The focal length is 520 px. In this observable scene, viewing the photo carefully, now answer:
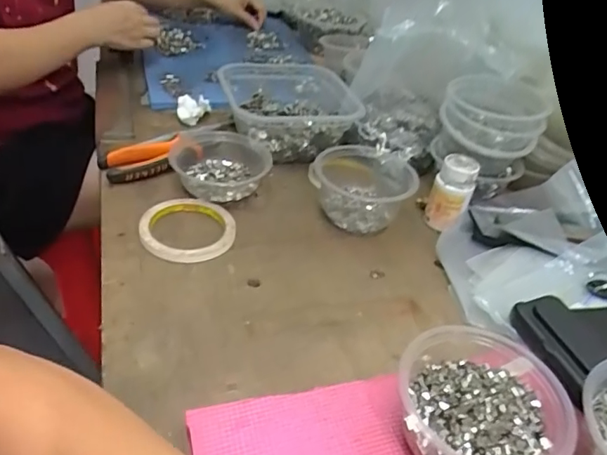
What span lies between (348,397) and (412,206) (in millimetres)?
286

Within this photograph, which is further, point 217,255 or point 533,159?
point 533,159

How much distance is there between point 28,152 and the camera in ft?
2.62

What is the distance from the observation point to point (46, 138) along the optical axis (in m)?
0.83

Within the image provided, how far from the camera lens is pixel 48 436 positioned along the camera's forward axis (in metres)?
0.26

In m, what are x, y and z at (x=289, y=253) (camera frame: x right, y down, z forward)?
(-0.015, 0.027, 0.542)

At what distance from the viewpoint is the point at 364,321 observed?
0.49 meters

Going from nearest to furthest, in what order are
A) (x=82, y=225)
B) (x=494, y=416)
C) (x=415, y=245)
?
(x=494, y=416), (x=415, y=245), (x=82, y=225)

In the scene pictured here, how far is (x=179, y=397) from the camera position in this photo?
15.65 inches

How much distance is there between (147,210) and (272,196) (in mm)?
149

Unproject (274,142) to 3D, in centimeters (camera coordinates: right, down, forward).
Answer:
(-3.7, -10.9, 66.3)

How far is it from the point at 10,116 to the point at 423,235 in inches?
28.04

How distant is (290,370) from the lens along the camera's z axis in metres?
0.43

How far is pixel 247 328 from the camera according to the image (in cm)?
45.6

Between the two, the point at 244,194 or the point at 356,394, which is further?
the point at 244,194

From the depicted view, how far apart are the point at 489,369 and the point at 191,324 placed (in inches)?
9.64

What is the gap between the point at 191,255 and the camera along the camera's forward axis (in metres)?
0.52

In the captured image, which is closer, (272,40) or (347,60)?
(347,60)

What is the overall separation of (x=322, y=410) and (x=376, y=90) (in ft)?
1.50

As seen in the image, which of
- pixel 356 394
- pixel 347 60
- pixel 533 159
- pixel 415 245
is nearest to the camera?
pixel 356 394

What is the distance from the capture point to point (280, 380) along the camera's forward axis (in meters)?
0.42

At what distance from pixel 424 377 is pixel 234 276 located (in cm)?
20.9

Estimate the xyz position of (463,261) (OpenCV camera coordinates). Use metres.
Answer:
(0.169, 0.036, 0.552)
